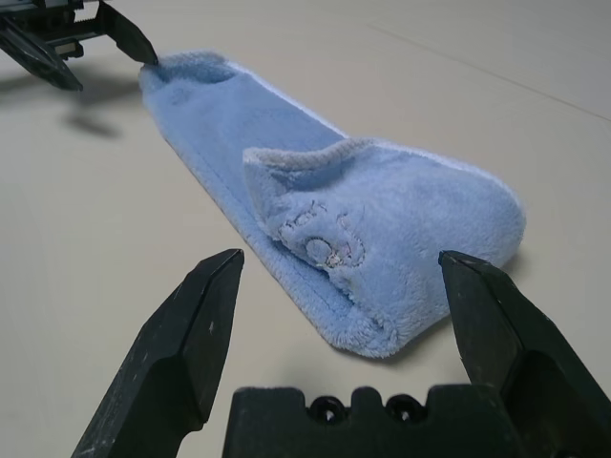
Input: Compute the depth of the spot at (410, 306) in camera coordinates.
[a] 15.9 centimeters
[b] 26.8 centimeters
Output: a
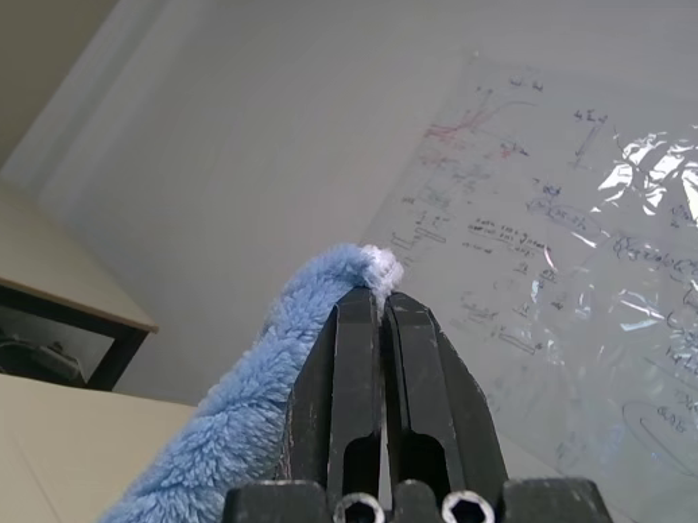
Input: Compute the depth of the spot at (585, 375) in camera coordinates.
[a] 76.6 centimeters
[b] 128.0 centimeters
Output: b
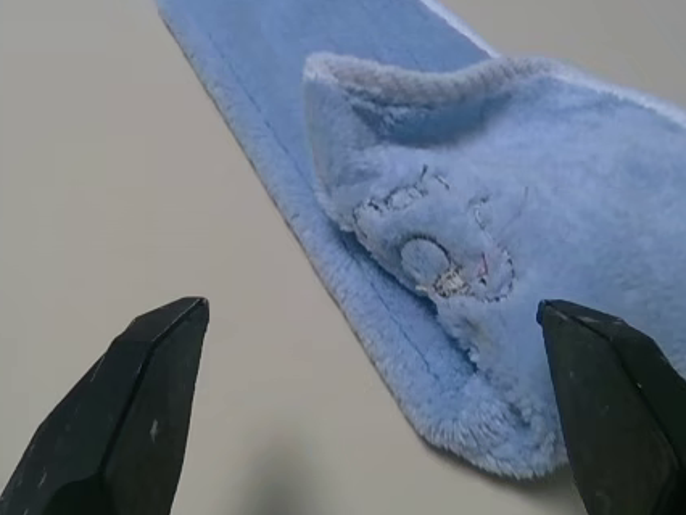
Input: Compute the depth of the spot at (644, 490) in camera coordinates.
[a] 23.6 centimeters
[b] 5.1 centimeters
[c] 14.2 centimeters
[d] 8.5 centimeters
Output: d
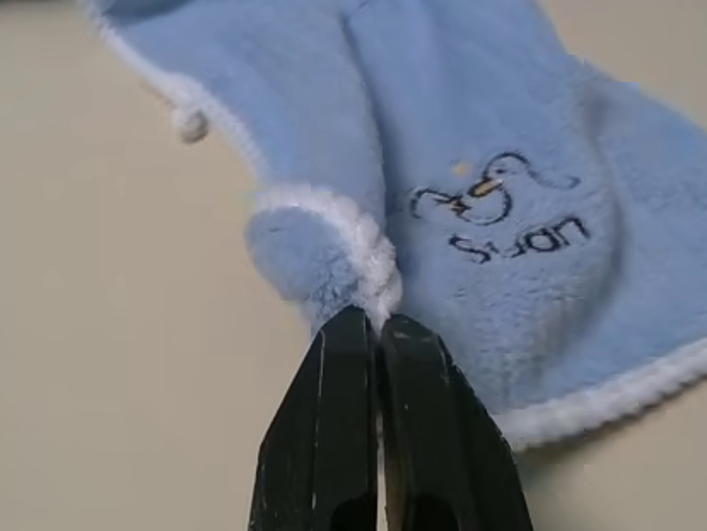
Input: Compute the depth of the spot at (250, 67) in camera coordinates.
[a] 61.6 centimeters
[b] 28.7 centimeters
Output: b
